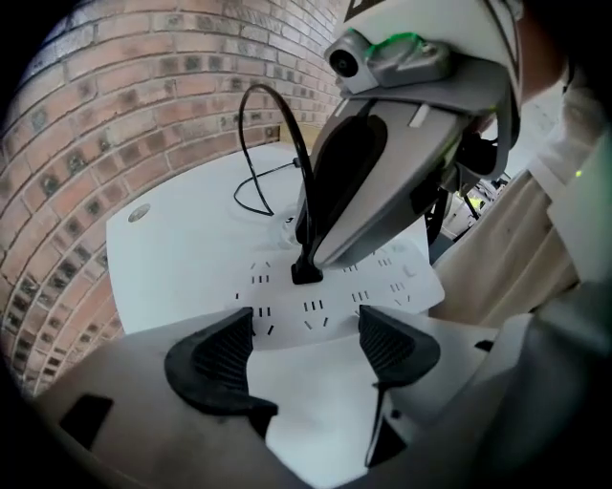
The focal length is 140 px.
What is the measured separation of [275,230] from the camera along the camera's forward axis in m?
0.20

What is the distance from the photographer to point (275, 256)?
140 mm

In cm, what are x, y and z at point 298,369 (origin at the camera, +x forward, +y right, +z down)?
(9.9, -0.7, 11.1)

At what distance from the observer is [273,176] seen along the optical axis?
31.9cm

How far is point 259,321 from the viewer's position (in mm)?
99

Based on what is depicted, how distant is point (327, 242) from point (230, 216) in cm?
18.5

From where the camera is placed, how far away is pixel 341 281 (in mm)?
127

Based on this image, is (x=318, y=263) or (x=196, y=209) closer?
(x=318, y=263)

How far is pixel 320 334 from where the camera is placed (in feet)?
0.31

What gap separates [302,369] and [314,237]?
113 millimetres

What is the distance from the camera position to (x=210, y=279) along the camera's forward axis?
5.61 inches

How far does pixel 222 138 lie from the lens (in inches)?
14.23

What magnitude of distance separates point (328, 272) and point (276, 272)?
0.05 meters

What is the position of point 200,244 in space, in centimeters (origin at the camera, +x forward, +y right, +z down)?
(17.1, -14.6, 0.6)

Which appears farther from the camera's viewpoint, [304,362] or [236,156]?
[236,156]

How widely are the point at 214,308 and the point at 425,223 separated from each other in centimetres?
42.3

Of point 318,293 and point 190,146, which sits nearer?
point 318,293

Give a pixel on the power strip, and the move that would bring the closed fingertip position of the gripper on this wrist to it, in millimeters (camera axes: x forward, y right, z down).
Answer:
(314, 308), offset (-1, -2, 1)
